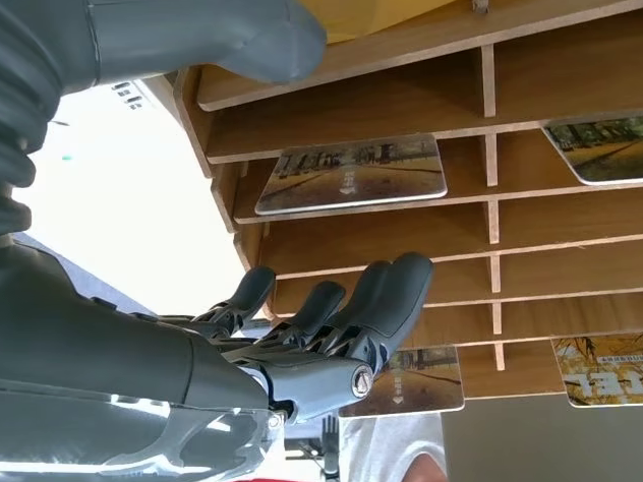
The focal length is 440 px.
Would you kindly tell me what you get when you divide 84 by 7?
It is 12
what is distance of the rack at column 511, row 241 to the camera
I need it in centimetres. Just the number.
16.0
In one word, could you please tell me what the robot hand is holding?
Nothing
Estimate the true distance between the rack at column 511, row 241 and the spot at pixel column 626, row 205. I need it in centimetres. Just the number.
4.2
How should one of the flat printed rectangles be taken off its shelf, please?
Pinch its overhanging edge and slide it out
Seen from the camera, which is farther off, the spot at pixel column 466, row 218 or the spot at pixel column 378, row 154?
spot at pixel column 466, row 218
Camera distance of the spot at pixel column 398, row 151 in centimetres? Just the number.
13.6
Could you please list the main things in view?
Robot hand, wooden shelves, printed flat cards or mats, part of a person
